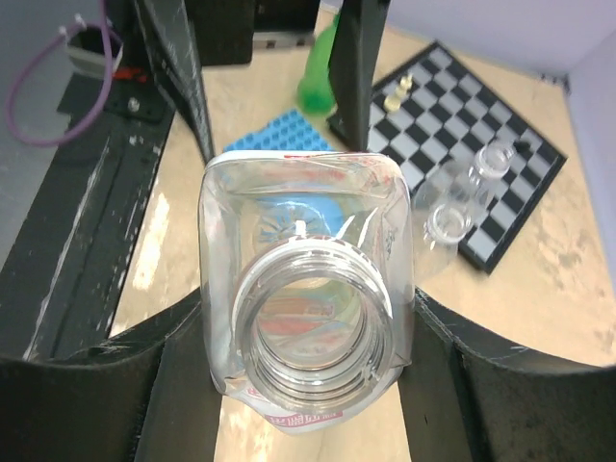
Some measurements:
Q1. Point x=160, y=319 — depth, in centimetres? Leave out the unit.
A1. 9.7

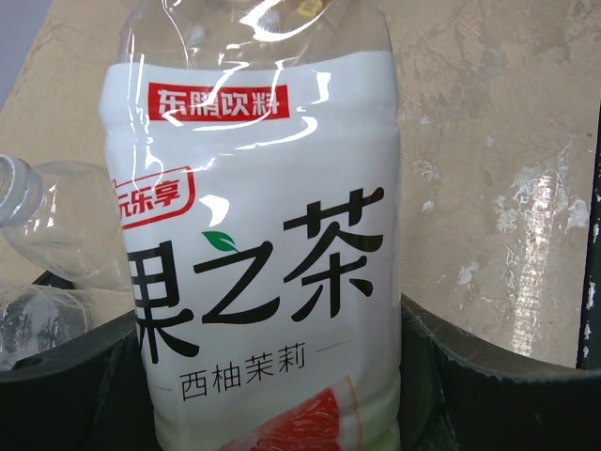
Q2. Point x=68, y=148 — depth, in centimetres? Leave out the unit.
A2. 44.2

